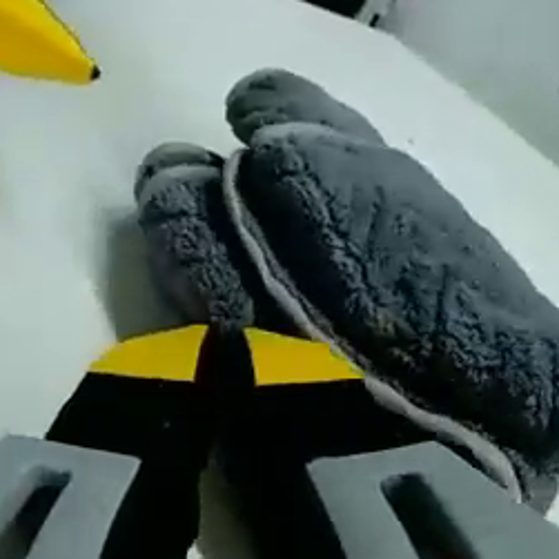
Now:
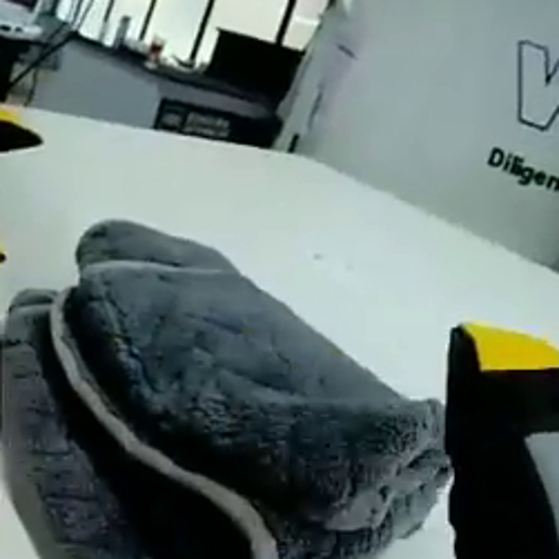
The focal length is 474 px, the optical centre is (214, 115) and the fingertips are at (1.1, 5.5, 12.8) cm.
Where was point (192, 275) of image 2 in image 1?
[371, 149]
